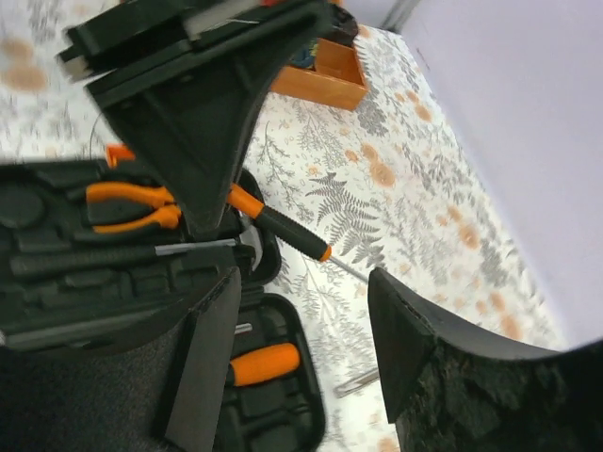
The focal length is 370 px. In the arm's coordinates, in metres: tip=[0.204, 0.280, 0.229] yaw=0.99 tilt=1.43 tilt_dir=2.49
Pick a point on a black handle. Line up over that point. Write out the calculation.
Black handle: pixel (285, 228)
Going straight down, the gripper lands at: (198, 370)
Offset right in the picture ≈ 0.005 m
Offset up in the picture ≈ 0.042 m
Picture right, in the arm's axes = (cos(yaw), sin(yaw)) = (cos(0.99), sin(0.99)) = (0.549, 0.836)
Picture up, in the arm's axes = (-sin(yaw), cos(yaw)) = (-0.836, 0.549)
Move = offset right × picture right + offset up × picture up = 0.005 × (0.549, 0.836) + 0.042 × (-0.836, 0.549) = (-0.032, 0.027) m
Goal = tip + move = (0.204, 0.280) + (-0.032, 0.027) = (0.172, 0.307) m
Length of the move = √((-0.032)² + 0.027²) = 0.042 m
Lined up already (within 0.02 m)? 0.042 ≥ 0.02, so no
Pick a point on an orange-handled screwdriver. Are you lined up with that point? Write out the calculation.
Orange-handled screwdriver: pixel (273, 362)
Going straight down, the gripper lands at: (198, 370)
Offset right in the picture ≈ 0.059 m
Offset up in the picture ≈ 0.007 m
Picture right, in the arm's axes = (cos(yaw), sin(yaw)) = (cos(0.99), sin(0.99)) = (0.549, 0.836)
Picture up, in the arm's axes = (-sin(yaw), cos(yaw)) = (-0.836, 0.549)
Move = offset right × picture right + offset up × picture up = 0.059 × (0.549, 0.836) + 0.007 × (-0.836, 0.549) = (0.027, 0.053) m
Goal = tip + move = (0.204, 0.280) + (0.027, 0.053) = (0.231, 0.333) m
Length of the move = √(0.027² + 0.053²) = 0.059 m
Lined up (within 0.02 m)? 0.059 ≥ 0.02, so no
